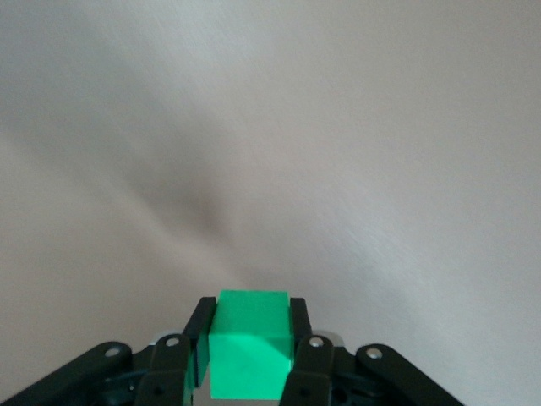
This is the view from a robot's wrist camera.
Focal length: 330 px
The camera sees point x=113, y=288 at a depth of 0.240 metres.
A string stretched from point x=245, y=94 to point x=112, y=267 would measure 0.155 metres.
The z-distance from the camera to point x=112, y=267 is 0.236 metres.
